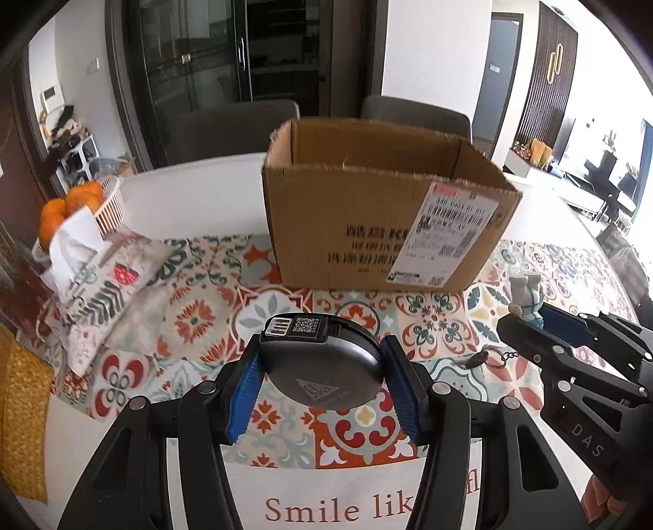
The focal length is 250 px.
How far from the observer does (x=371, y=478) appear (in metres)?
0.167

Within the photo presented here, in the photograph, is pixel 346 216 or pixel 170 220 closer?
pixel 346 216

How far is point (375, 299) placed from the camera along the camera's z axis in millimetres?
289

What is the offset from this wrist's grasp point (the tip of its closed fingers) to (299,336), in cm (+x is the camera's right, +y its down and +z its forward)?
(-0.9, -1.1, -3.4)

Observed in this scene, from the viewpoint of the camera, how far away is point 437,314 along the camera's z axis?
275 mm

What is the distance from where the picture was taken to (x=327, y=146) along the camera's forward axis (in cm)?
29.2

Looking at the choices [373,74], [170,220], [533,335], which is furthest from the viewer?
[373,74]

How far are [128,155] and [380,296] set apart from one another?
72.38 inches

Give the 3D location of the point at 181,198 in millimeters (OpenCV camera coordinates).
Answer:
(-287, -159, 429)

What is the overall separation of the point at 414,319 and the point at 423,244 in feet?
0.300

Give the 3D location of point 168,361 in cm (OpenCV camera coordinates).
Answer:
(-17.3, 9.3, 22.9)

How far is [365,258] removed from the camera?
0.245 meters

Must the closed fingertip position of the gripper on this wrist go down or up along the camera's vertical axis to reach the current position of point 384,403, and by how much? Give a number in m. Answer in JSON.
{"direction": "down", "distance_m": 0.086}

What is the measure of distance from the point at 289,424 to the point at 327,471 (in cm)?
5.7

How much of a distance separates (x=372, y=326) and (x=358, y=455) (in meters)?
0.137

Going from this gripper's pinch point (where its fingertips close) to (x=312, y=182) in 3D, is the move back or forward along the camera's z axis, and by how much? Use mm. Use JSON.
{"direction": "forward", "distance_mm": 51}

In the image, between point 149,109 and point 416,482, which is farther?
point 149,109

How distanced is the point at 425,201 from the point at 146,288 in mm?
357

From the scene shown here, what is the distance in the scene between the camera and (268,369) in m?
0.102

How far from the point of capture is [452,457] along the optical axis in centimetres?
4.7

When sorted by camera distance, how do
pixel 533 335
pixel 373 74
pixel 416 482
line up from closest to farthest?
pixel 533 335 < pixel 416 482 < pixel 373 74

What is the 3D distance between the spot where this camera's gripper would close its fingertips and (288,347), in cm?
3.8

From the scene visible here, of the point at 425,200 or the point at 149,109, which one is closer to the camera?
the point at 425,200

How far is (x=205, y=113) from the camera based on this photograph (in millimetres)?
516

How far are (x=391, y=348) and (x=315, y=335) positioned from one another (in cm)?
3.5

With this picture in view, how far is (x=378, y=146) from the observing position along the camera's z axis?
28.7cm

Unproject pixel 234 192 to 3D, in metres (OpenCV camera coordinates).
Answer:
(-0.168, -0.158, 0.430)
